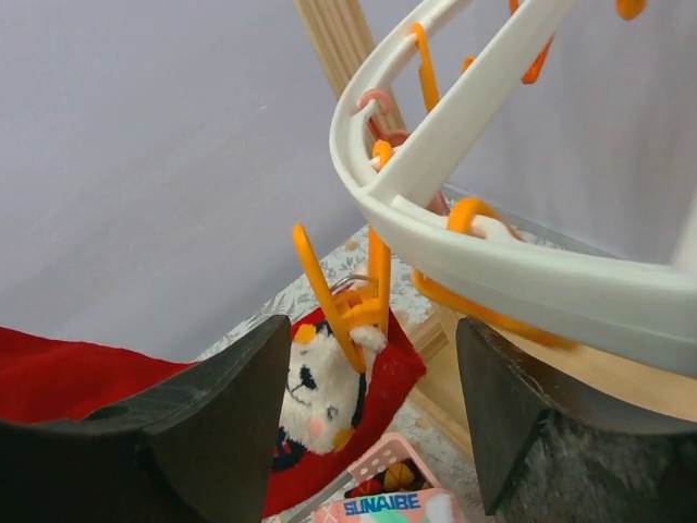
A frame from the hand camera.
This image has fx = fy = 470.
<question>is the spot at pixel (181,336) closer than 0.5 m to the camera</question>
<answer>No.</answer>
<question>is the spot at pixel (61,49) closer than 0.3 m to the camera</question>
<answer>No.</answer>
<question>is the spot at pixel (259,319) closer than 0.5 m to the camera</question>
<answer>No.</answer>
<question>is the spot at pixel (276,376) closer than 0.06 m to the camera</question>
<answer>No.</answer>
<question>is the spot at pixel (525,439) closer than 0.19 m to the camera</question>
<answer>Yes.</answer>
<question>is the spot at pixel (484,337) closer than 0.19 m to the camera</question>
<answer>Yes.</answer>
